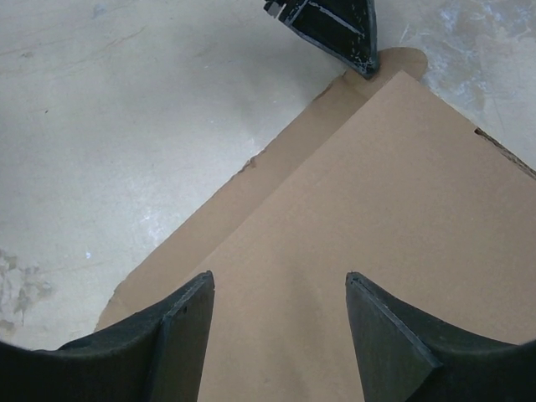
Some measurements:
Relative to the gripper, the cardboard at pixel x=158, y=275 is on the left.
Depth-wise, along the approach, the cardboard at pixel x=158, y=275 lies in front of the fingers by 8 cm.
